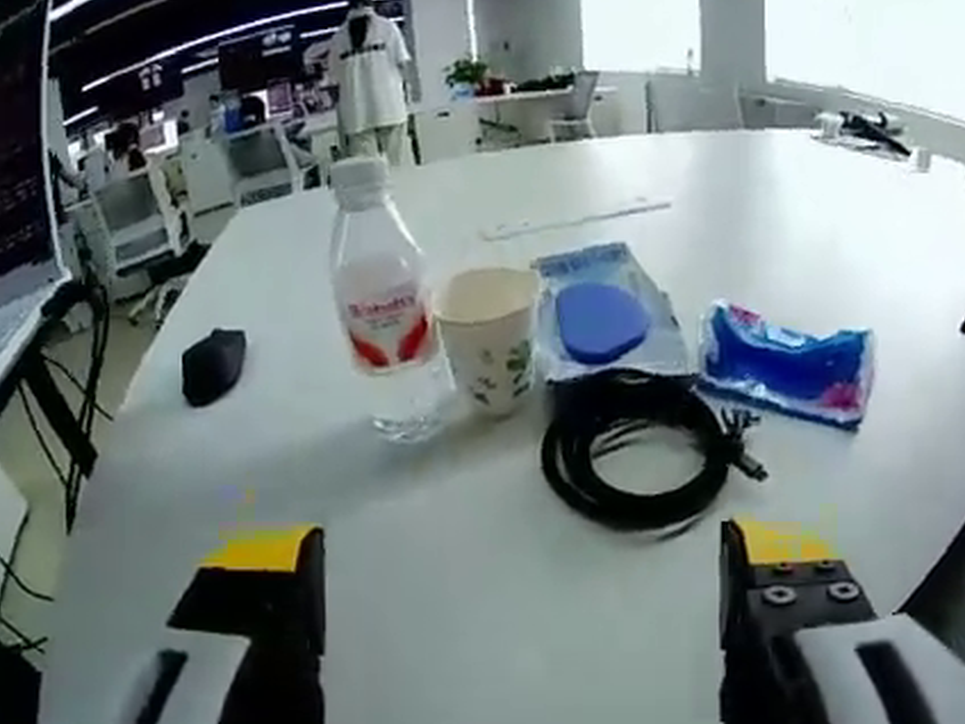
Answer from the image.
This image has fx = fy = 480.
To tow the black mouse toward the nearer side edge of the picture, do you pull it left?
yes
Is the x-value of the black mouse larger than that of the paper cup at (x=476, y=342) in the image?
no
If the blue tissue pack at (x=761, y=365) swapped spots with whatever lies at the centre of the frame, would the blue tissue pack head right or left?
left
Taking x as the pixel column, increasing rightward, which object would argmin over x return: the paper cup or the blue tissue pack?
the paper cup
